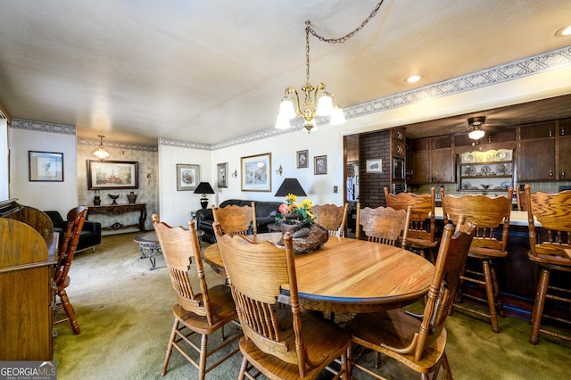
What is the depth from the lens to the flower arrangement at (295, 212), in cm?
173.3
